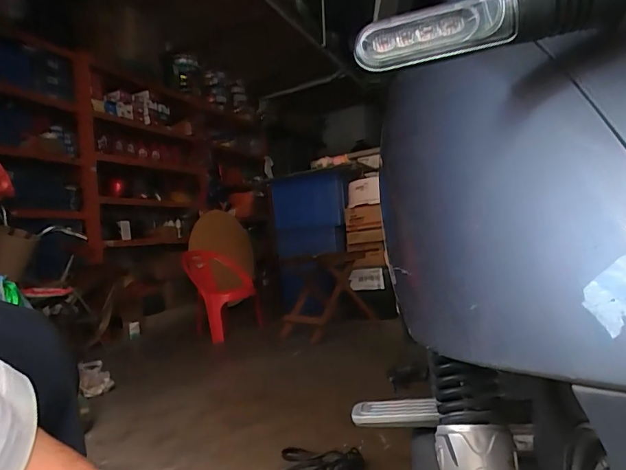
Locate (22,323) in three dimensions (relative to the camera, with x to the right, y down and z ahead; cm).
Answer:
(-23.7, 7.2, 34.1)

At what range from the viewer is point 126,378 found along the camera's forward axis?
190.7cm

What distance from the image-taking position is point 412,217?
375mm

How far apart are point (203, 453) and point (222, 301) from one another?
5.258 ft

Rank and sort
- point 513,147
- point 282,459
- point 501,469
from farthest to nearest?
1. point 282,459
2. point 501,469
3. point 513,147

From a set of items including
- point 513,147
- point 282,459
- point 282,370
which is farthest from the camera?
point 282,370

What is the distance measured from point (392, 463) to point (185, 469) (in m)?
0.510

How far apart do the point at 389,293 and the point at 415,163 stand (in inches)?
100.95

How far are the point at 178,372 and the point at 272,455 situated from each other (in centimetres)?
111.0

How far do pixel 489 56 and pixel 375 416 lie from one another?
0.397 m

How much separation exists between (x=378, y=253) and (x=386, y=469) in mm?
1821

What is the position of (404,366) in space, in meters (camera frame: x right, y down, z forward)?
(0.164, 0.236, 0.777)

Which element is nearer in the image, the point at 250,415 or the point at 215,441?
the point at 215,441

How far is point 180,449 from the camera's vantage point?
1166mm

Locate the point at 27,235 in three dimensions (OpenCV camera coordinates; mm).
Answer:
(-1333, 2, 1946)

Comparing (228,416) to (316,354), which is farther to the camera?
(316,354)

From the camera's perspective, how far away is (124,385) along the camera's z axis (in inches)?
72.19

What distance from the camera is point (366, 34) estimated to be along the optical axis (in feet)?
0.670

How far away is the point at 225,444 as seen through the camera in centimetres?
113.1

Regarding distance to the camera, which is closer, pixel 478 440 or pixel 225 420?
pixel 478 440

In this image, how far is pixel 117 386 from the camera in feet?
5.949

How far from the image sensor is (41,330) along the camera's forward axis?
13.71 inches

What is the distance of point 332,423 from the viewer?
112.7cm
